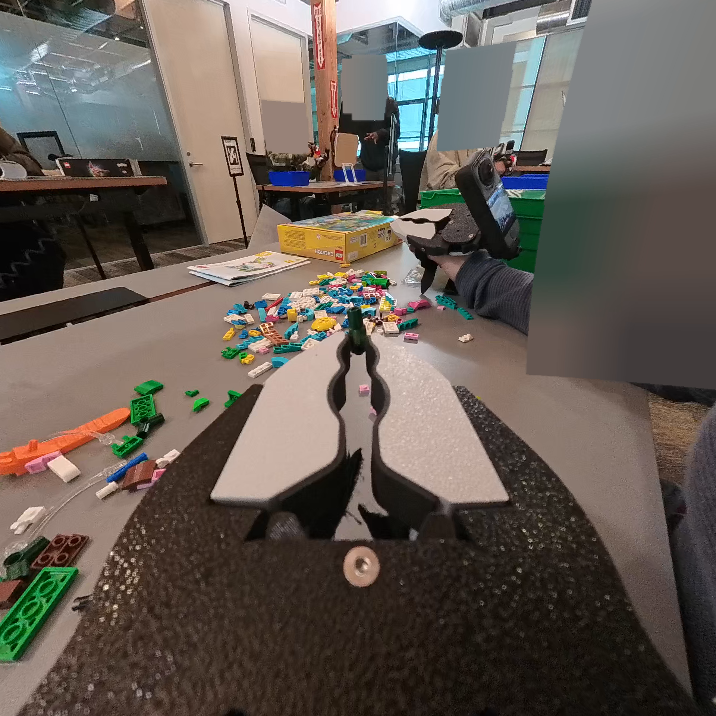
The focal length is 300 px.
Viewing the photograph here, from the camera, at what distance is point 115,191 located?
1358 millimetres

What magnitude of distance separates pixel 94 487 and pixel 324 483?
0.203 meters

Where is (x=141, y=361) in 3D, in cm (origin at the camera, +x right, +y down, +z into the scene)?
(-22.3, 0.3, 31.0)

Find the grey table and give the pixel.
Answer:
(542, 445)

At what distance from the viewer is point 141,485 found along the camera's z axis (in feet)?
0.610

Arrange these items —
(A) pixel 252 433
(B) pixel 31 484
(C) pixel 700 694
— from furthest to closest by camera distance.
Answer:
1. (B) pixel 31 484
2. (C) pixel 700 694
3. (A) pixel 252 433

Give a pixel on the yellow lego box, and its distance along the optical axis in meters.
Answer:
(337, 236), 0.600 meters

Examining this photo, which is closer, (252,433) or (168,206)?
(252,433)

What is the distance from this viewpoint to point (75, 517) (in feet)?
0.561

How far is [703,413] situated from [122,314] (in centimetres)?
195.6

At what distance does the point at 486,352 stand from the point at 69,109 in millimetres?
4158

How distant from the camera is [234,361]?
309 millimetres

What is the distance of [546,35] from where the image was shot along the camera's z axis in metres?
4.715

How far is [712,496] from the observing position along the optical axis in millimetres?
141

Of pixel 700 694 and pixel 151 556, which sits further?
pixel 700 694

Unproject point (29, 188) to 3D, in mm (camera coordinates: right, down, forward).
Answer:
(-1215, -629, 1112)

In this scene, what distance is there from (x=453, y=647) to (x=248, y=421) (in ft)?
0.208

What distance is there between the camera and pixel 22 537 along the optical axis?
0.529 ft

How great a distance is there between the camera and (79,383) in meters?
0.278
